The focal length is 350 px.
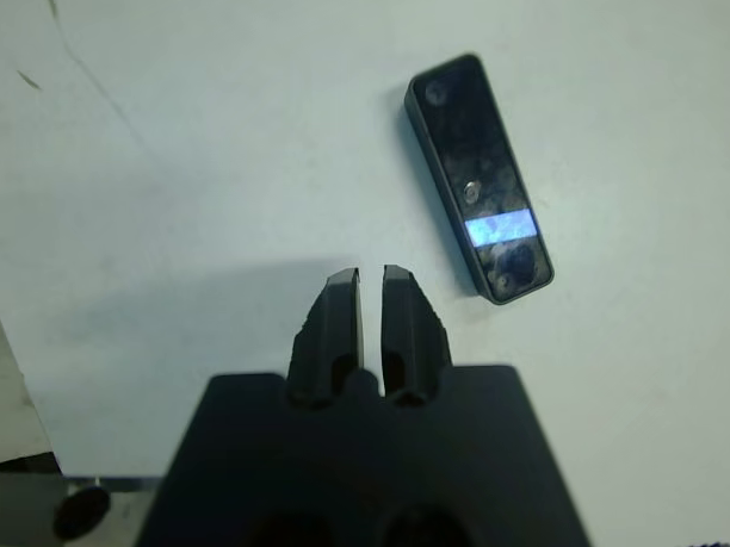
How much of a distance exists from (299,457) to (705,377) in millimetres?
214

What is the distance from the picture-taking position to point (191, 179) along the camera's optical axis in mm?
138

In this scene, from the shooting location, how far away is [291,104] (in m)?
0.14

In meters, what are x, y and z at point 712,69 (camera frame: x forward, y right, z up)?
(0.146, 0.148, 0.087)

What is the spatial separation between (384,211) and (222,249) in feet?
0.22

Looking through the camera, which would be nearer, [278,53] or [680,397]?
[278,53]

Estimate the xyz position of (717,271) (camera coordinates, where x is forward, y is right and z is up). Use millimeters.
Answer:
(159, 164, 1)

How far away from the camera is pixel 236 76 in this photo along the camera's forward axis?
0.13 metres

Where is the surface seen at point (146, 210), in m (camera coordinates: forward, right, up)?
(0.138, -0.084, 0.024)

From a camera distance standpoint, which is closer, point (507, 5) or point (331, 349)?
point (331, 349)

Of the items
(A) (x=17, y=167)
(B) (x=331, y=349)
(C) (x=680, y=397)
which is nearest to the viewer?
(B) (x=331, y=349)

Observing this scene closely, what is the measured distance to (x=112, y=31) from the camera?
0.13 m

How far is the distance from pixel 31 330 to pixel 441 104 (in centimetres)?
18.1

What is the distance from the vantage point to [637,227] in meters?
0.15

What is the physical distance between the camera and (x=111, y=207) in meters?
0.14

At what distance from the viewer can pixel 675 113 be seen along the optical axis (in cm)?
14.7

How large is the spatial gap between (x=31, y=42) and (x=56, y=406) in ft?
0.46

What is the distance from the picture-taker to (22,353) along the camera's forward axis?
5.59 inches

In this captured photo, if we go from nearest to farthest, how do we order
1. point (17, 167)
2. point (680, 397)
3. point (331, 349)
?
point (331, 349) < point (17, 167) < point (680, 397)

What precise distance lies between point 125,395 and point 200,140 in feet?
0.36

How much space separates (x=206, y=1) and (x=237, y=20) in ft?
0.04

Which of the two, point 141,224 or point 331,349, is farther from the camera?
point 141,224

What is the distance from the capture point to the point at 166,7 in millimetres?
130
